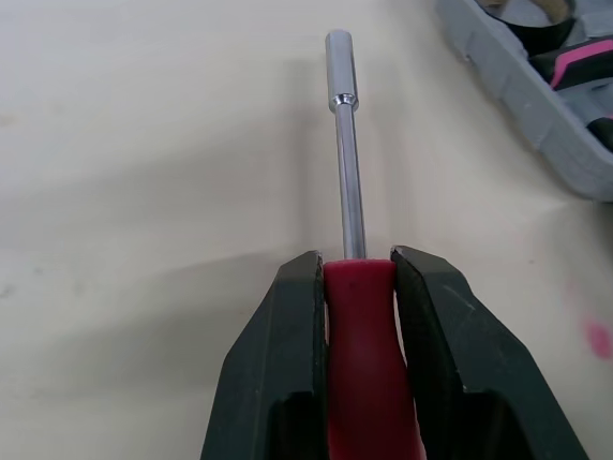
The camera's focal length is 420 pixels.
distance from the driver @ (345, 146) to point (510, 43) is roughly 7.2 centimetres
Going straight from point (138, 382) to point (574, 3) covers 19.2 centimetres.
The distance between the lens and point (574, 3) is 15.3 centimetres.
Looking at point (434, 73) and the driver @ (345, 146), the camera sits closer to the driver @ (345, 146).
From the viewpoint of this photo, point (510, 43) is 13.8 centimetres away.
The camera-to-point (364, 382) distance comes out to 8.3 centimetres.
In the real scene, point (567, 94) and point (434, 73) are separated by 4.5 centimetres, point to point.
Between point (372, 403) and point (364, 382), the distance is 0.4 centimetres.
